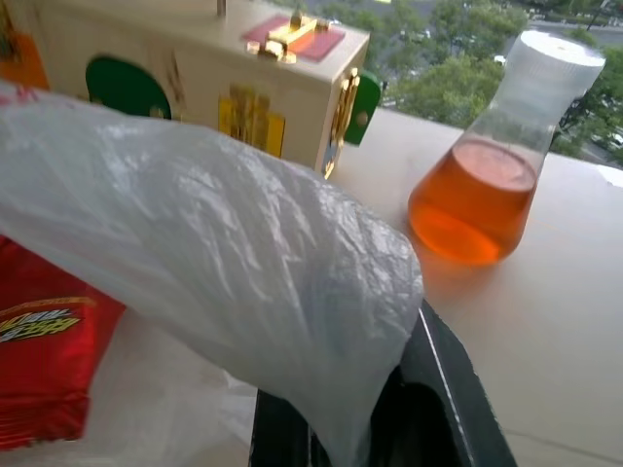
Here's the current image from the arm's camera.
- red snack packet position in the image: (40, 341)
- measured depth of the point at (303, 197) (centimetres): 7.8
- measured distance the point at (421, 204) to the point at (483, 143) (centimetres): 6.1
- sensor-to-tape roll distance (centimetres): not in frame
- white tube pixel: can't see any white tube
